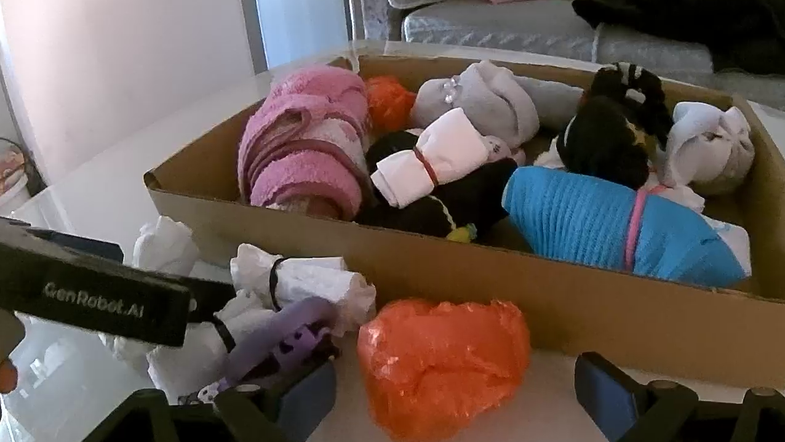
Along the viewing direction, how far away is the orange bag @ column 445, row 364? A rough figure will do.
approximately 0.12 metres
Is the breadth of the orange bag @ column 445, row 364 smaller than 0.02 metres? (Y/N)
N
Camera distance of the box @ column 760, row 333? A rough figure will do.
approximately 0.12 metres
